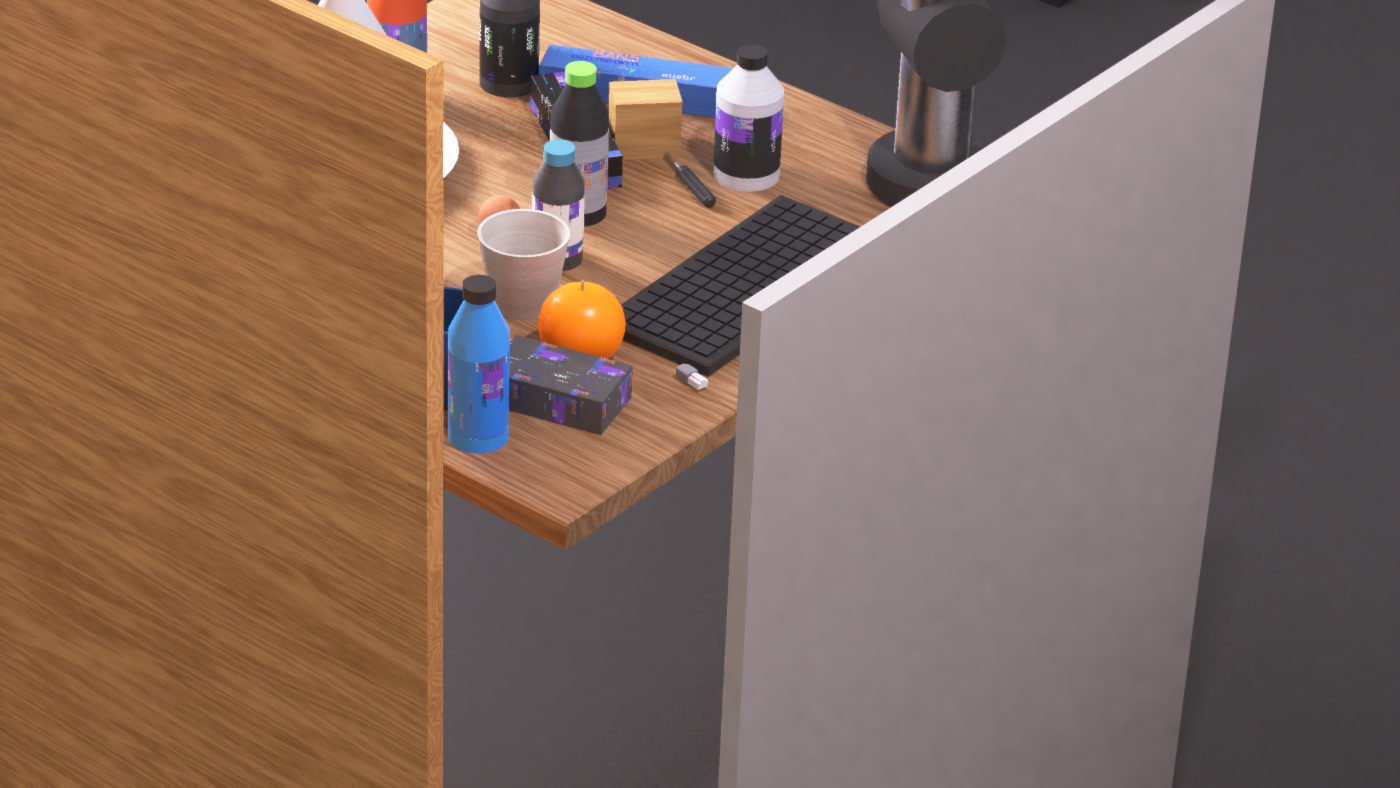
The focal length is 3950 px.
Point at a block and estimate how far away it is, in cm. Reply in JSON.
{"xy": [646, 118], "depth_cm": 400.0}
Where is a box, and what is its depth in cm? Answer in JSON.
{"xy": [566, 385], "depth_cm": 360.5}
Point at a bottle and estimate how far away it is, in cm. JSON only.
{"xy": [478, 370], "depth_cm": 352.4}
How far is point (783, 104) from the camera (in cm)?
395.9
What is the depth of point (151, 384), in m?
3.460
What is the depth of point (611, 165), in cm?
395.8
